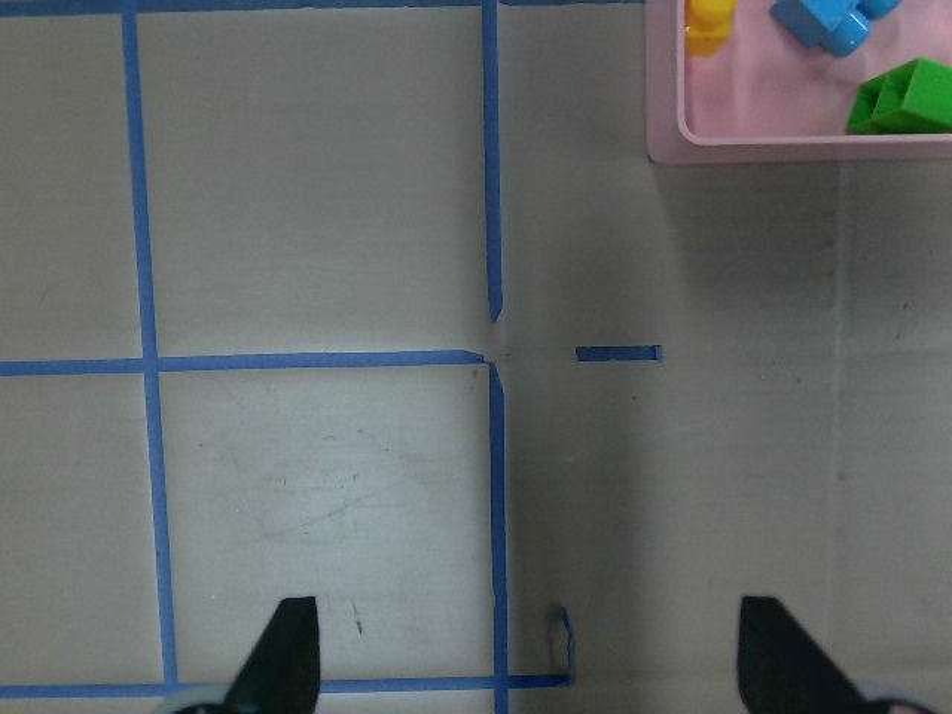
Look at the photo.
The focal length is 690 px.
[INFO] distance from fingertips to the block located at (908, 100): 39.8 cm
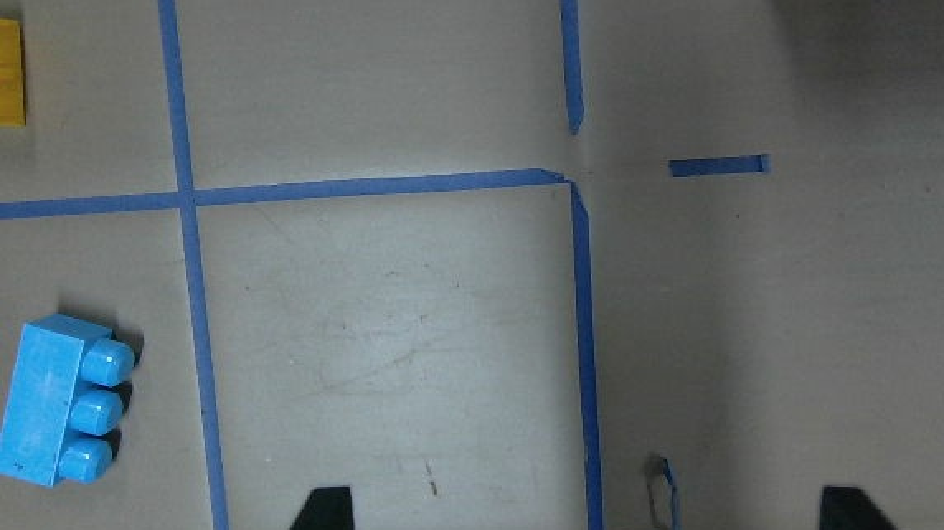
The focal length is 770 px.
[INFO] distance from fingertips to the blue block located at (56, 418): 42.1 cm
